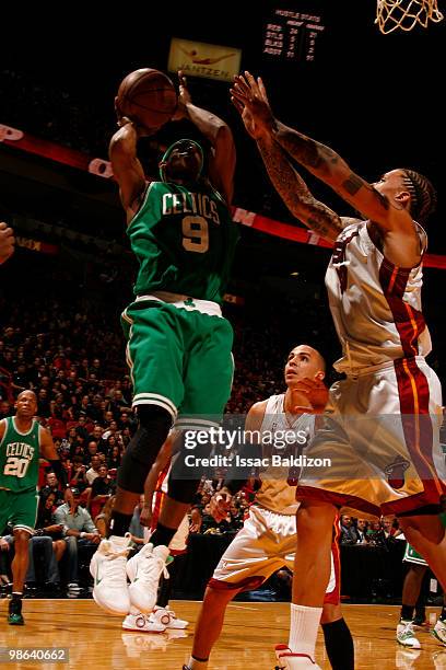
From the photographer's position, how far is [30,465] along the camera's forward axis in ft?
25.9

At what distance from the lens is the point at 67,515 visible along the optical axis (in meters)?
10.0

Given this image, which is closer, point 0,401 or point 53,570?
point 53,570

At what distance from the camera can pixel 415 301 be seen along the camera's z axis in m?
3.79

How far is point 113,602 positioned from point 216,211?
1.98 meters

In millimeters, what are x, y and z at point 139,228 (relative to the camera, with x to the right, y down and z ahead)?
(-410, -523, 4219)

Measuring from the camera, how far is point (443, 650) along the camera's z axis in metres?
7.34

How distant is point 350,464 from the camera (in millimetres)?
3490

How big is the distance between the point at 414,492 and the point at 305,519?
44 cm

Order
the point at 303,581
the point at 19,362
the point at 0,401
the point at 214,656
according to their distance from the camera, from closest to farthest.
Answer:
the point at 303,581 → the point at 214,656 → the point at 0,401 → the point at 19,362

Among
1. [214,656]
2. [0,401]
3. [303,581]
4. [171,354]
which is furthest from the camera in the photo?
[0,401]

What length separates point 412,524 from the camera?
3430mm

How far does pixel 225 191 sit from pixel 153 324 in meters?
0.98

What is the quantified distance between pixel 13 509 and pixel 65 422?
554 centimetres

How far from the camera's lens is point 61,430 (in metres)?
12.9

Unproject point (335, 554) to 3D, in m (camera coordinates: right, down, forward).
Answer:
(0.60, 1.17, 4.60)

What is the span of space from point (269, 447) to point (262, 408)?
24cm

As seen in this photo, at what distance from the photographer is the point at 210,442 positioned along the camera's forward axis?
4367mm

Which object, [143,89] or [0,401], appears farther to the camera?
[0,401]

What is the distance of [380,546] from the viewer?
40.0 feet

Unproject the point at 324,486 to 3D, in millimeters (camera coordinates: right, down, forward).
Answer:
(405, 607, 3445)

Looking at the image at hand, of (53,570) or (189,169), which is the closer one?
(189,169)

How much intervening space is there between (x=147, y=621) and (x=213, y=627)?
3068 mm
